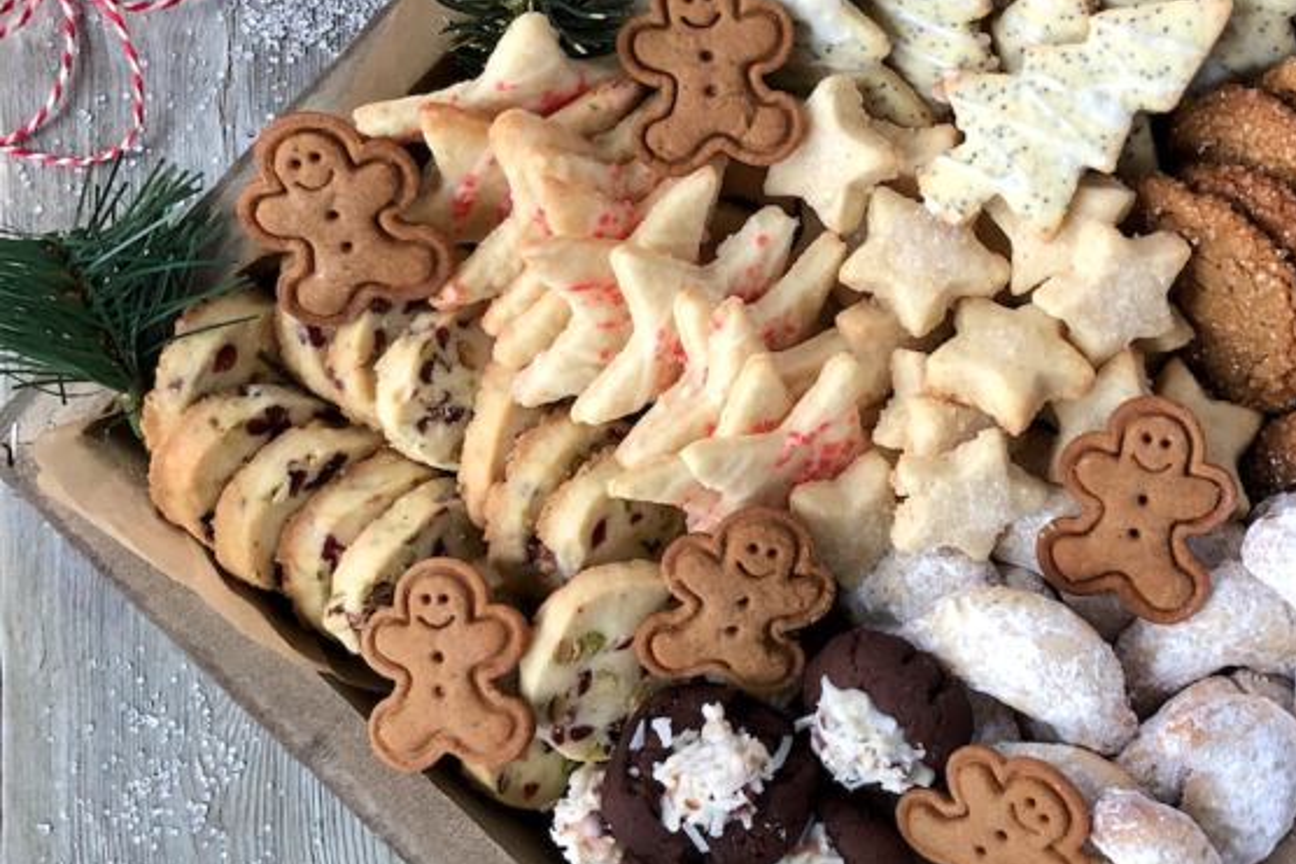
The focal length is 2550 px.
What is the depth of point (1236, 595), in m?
0.61
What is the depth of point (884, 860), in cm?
59.6
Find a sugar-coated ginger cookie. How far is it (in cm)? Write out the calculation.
Position in the image: (1241, 299)
Edge pixels: (1171, 178), (1294, 404)
Size in the image = √((1294 - 1171)² + (404 - 178)²) = 257 px
Actual size ≈ 6.2 cm
Distance = focal length · actual size / size in the image = 2550 · 6.2 / 257 = 61.5 cm
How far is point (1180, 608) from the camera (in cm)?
59.7
